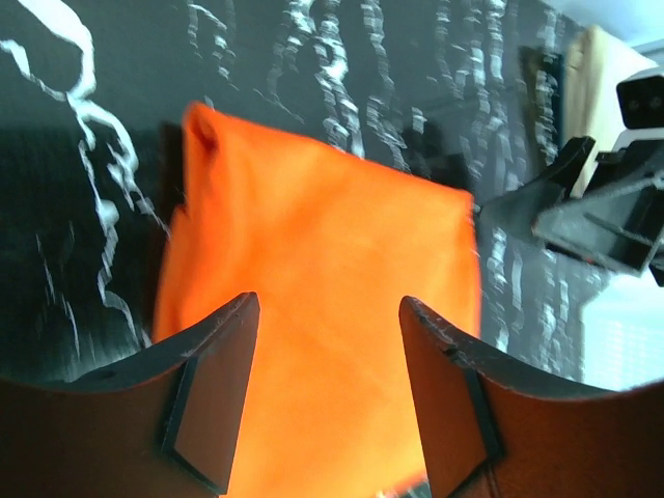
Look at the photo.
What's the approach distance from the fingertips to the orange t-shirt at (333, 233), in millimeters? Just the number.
62
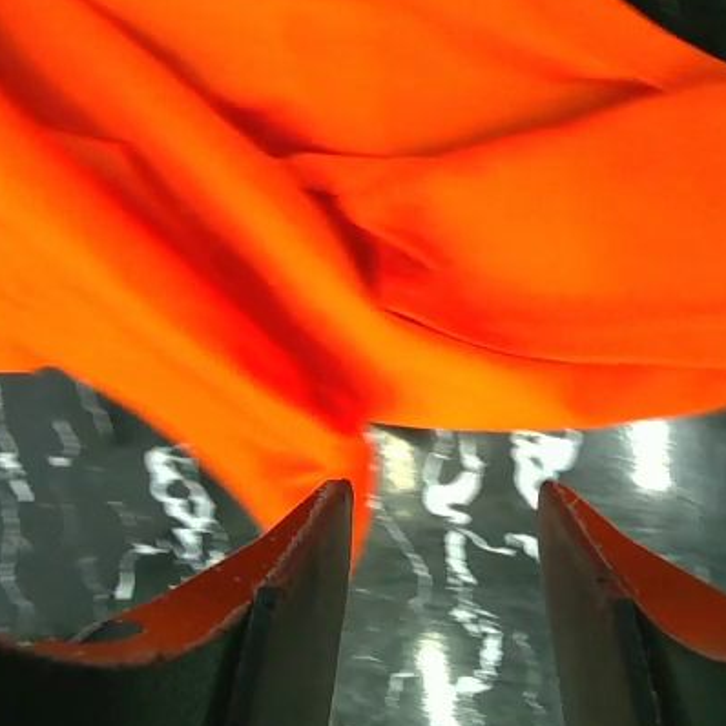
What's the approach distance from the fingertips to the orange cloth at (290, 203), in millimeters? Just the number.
115
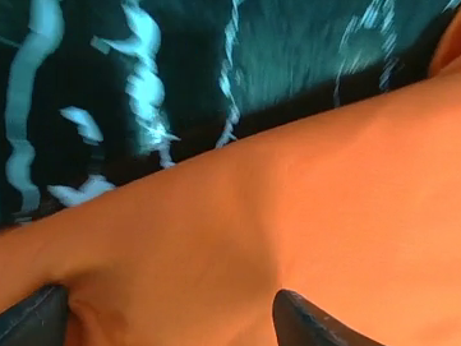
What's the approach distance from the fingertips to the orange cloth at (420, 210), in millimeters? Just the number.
19
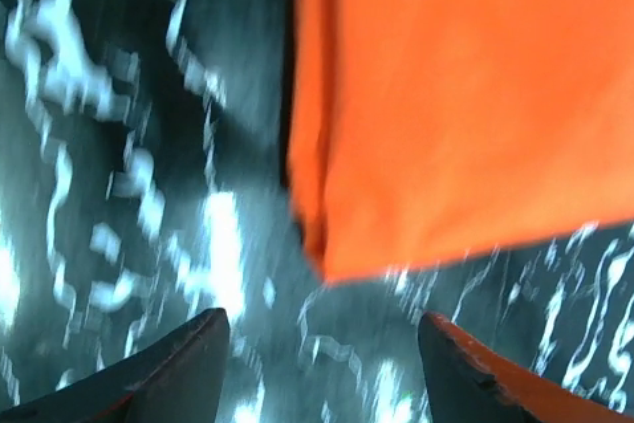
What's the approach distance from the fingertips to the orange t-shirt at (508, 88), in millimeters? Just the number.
90
